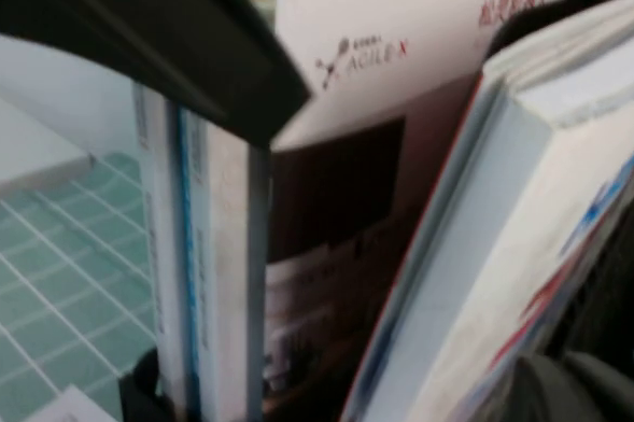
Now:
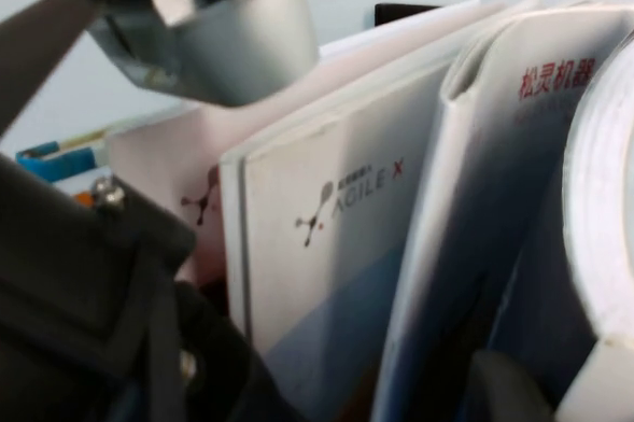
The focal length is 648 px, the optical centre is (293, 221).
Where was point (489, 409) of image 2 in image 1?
on the gripper
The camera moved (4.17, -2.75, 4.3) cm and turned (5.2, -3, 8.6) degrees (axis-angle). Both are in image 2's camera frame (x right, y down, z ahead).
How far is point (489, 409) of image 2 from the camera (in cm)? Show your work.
Same point in image 1: it moves with the camera, so can't triangulate
Estimated depth ≈ 9.5 cm
